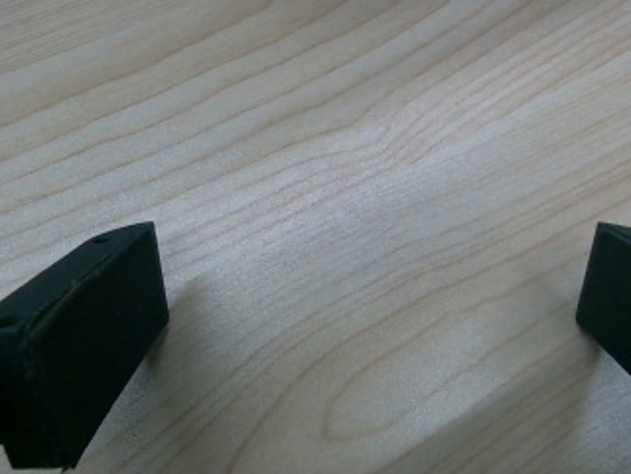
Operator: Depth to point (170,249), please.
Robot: 4.3 inches
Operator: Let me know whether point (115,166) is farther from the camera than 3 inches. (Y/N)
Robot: Y
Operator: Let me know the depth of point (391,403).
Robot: 3.7 inches
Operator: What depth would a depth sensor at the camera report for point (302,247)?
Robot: 4.3 inches
